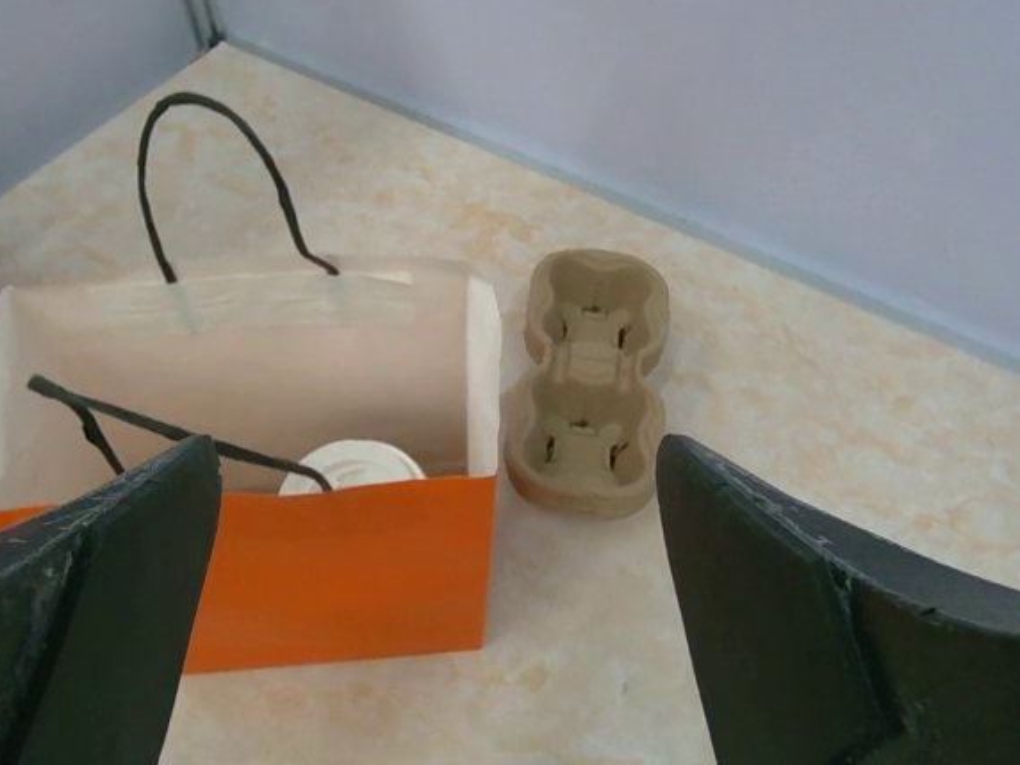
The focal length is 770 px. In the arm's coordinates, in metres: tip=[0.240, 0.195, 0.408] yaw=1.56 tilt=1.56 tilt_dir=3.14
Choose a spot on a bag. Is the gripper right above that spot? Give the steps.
Bag: at (277, 353)
Where the gripper would land: below the image
Error right in the image ≈ -0.090 m
Error up in the image ≈ 0.173 m
Image right, in the arm's axes = (cos(yaw), sin(yaw)) = (cos(1.56), sin(1.56)) = (0.011, 1.000)
Image up, in the arm's axes = (-sin(yaw), cos(yaw)) = (-1.000, 0.011)
Move = error right × image right + error up × image up = -0.090 × (0.011, 1.000) + 0.173 × (-1.000, 0.011) = (-0.174, -0.088) m
Goal = tip + move = (0.240, 0.195) + (-0.174, -0.088) = (0.066, 0.107) m
Distance to move = √((-0.174)² + (-0.088)²) = 0.195 m
Lined up (within 0.02 m)? 0.195 ≥ 0.02, so no
